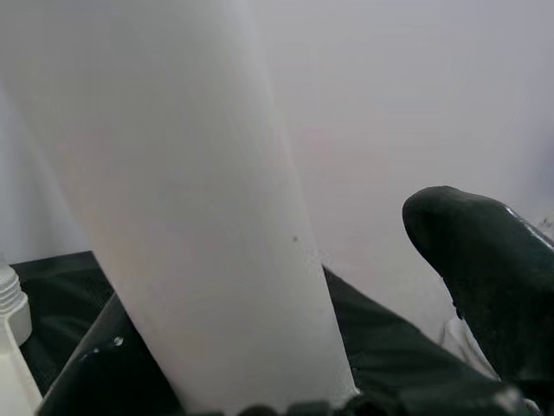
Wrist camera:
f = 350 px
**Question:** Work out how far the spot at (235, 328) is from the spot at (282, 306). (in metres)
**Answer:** 0.009 metres

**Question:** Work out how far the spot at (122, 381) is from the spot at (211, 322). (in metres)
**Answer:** 0.018 metres

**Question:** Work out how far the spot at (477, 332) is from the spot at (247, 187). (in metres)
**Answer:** 0.056 metres

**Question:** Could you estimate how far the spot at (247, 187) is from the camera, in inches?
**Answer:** 2.5 inches

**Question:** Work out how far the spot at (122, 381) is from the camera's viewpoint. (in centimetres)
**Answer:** 6.1 centimetres

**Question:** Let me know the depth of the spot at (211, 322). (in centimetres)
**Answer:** 6.3 centimetres

